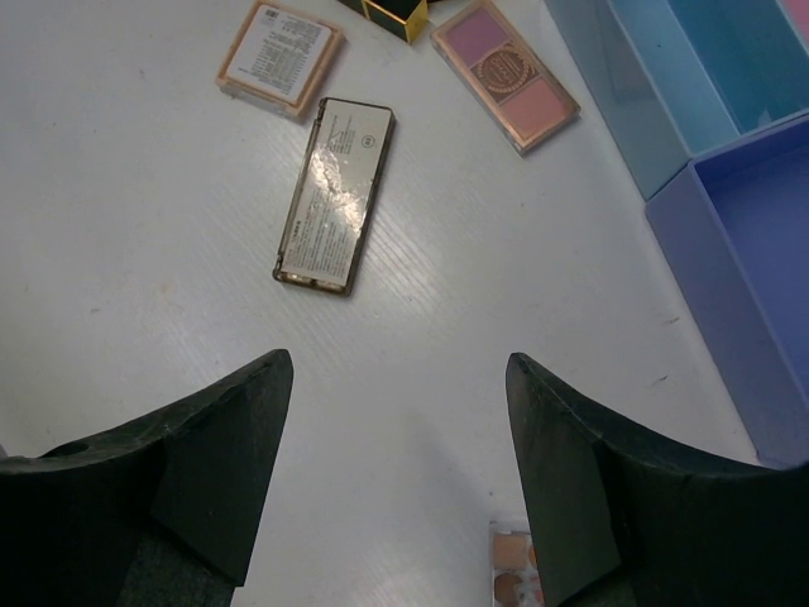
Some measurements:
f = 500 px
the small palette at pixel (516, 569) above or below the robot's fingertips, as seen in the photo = Below
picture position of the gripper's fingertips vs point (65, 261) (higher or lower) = Lower
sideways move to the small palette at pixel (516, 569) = Right: 7 centimetres
